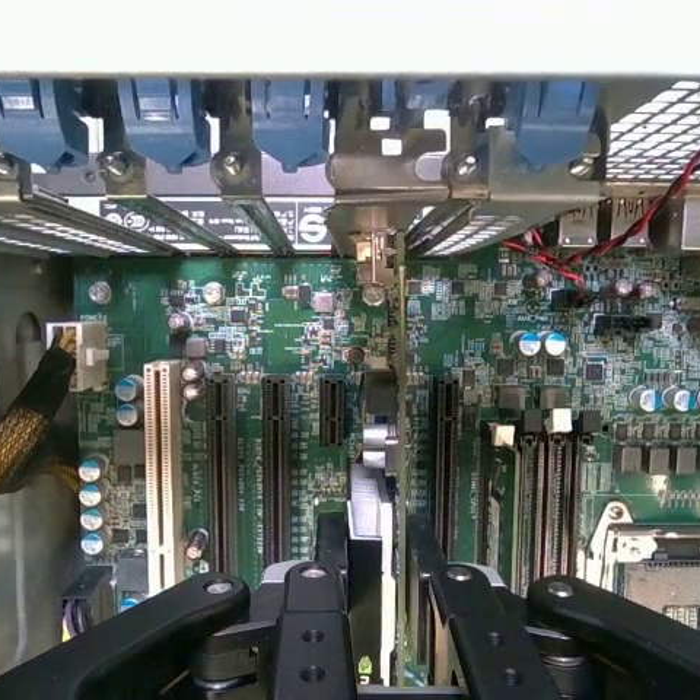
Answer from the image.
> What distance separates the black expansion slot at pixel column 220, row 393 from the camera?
The black expansion slot at pixel column 220, row 393 sits about 20.9 cm away.
